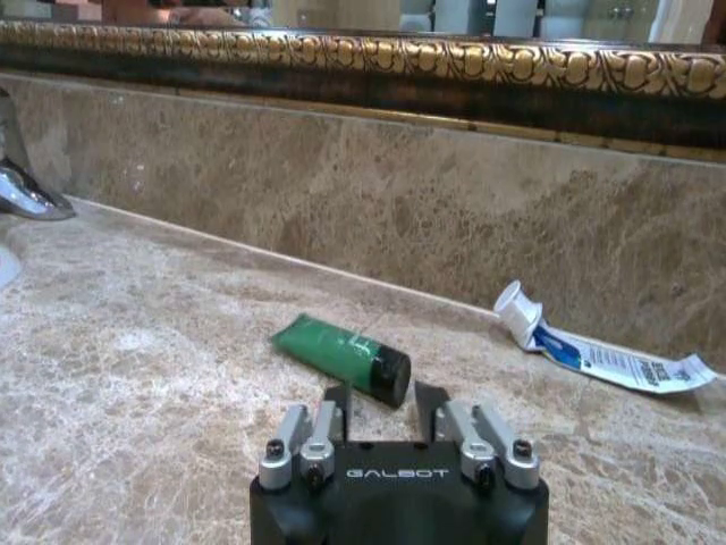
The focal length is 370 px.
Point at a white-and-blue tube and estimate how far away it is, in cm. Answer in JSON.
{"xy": [601, 353], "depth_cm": 30.3}
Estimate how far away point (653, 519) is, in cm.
17.7
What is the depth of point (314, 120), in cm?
38.1
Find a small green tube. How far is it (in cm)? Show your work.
Location: (335, 351)
Edge pixels: (287, 326), (408, 384)
Apparent size = √((408 − 287)² + (384 − 326)²) = 134 px
True size ≈ 9.3 cm
Depth = focal length × true size / apparent size = 370 × 9.3 / 134 = 25.7 cm
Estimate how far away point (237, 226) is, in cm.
44.3
